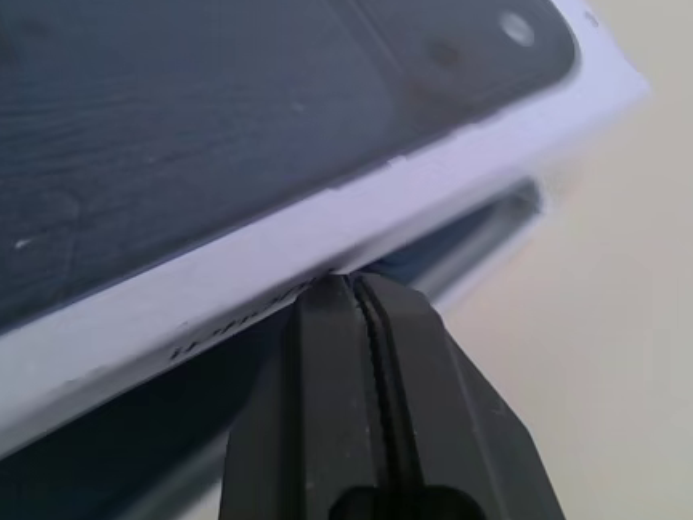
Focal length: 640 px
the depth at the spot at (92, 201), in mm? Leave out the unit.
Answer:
77
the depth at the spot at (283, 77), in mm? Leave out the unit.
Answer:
95
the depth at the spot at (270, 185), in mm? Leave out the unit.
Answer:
88
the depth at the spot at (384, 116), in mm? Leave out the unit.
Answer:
100
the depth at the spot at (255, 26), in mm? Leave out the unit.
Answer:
97
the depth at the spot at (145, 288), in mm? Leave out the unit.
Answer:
76
